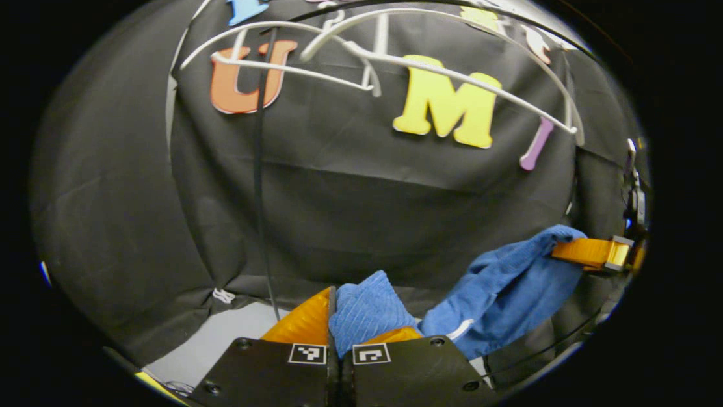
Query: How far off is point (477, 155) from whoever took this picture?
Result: The depth is 54.7 centimeters.
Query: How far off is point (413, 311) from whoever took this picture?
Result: The depth is 91.2 centimeters.
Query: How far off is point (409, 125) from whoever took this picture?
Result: The depth is 53.9 centimeters.
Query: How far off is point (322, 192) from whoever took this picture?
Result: The depth is 62.3 centimeters.
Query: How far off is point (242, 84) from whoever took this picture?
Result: The depth is 45.6 centimeters.
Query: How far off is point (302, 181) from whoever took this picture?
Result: The depth is 60.6 centimeters.
